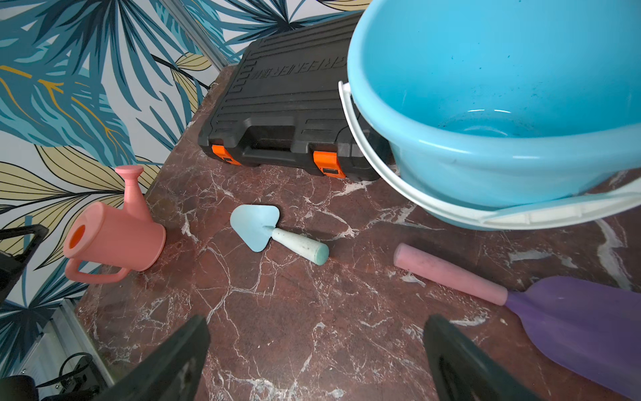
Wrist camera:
Please estimate the fingertips' distance from the pink handle @ (452,275). Reply in plain English. Answer: From the fingertips, the distance to the pink handle @ (452,275) comes to 7.6 in.
